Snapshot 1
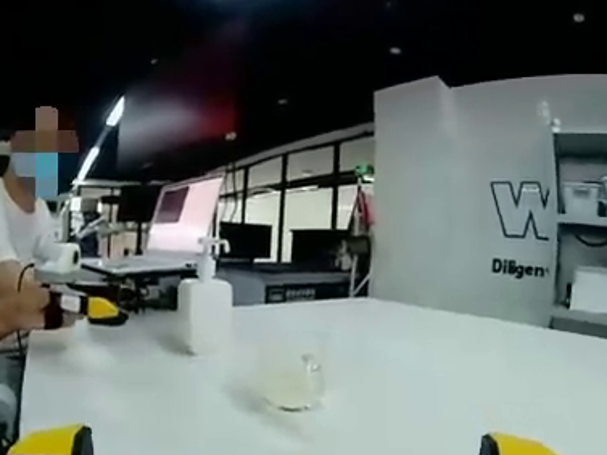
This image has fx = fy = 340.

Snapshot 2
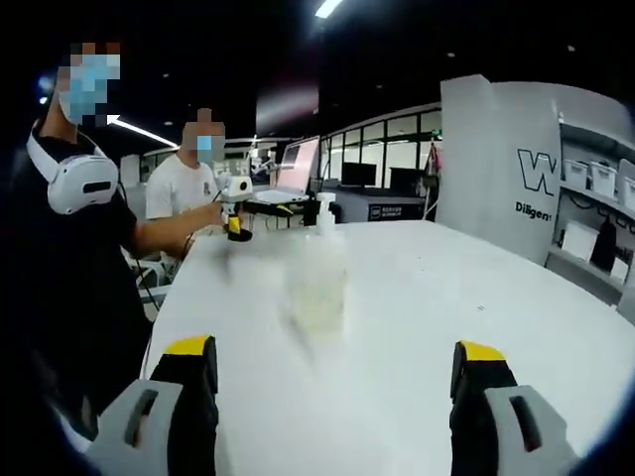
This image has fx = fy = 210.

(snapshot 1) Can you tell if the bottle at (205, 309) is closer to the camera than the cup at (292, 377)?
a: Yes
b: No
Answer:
b
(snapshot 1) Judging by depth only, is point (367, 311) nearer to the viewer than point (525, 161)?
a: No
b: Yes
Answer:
b
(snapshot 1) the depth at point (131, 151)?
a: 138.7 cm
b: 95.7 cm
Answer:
b
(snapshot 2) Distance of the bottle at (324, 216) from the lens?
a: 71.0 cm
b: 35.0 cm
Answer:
b
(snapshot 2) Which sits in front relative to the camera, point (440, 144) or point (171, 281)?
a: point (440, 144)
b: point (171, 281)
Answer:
b
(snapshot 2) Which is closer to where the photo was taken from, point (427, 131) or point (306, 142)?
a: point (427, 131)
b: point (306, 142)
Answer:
b
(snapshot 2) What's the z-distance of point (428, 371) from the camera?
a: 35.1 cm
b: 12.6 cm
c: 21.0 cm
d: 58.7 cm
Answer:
c
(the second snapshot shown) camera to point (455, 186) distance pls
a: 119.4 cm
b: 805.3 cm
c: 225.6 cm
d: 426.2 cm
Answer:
c
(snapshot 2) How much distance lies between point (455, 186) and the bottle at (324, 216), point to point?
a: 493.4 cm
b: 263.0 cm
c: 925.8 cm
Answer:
b
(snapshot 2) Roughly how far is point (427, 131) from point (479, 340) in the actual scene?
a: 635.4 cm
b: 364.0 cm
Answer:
b
